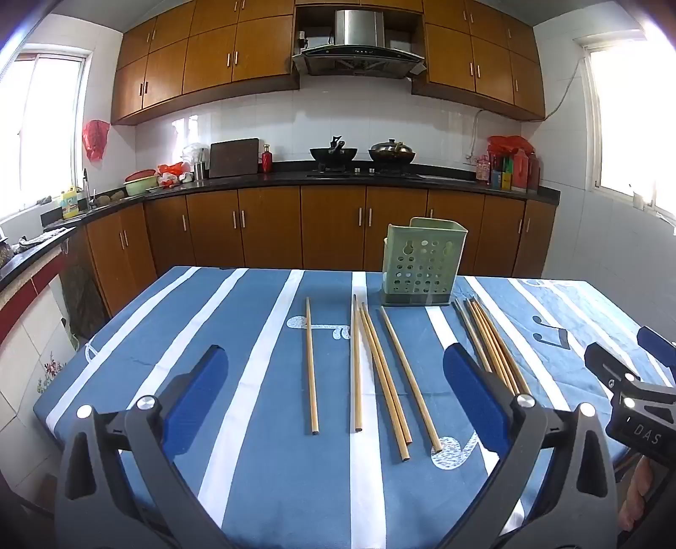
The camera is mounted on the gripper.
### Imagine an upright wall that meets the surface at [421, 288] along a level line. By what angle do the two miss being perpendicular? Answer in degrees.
roughly 89 deg

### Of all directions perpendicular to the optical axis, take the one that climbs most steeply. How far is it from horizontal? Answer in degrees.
roughly 65 deg

